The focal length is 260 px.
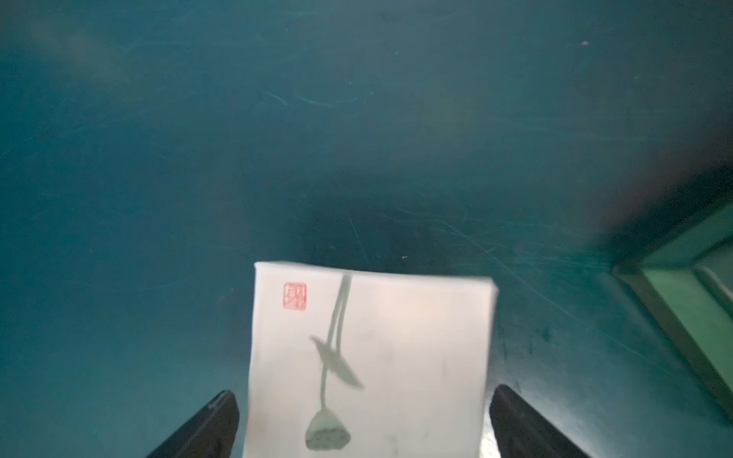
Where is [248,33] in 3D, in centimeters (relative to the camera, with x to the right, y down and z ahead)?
(-6.4, -10.9, 14.3)

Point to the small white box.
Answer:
[396,336]

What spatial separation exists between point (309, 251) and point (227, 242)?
4.7cm

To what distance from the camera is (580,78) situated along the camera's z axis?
11.9 cm

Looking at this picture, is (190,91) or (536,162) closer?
(536,162)

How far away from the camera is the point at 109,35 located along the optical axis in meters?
0.156

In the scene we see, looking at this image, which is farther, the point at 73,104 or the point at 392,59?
the point at 73,104

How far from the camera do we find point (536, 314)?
0.385 feet

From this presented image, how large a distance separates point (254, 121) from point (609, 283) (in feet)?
0.619

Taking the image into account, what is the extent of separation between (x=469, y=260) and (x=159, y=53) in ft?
0.674

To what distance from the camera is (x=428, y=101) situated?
5.02 inches

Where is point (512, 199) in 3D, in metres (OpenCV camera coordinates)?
(0.070, -0.018, 0.121)

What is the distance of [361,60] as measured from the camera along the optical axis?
5.24 inches

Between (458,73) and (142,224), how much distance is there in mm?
188

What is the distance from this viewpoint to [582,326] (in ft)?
0.376

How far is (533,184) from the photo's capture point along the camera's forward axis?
12.0cm

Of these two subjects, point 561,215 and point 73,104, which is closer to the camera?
point 561,215

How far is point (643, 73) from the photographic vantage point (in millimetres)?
115
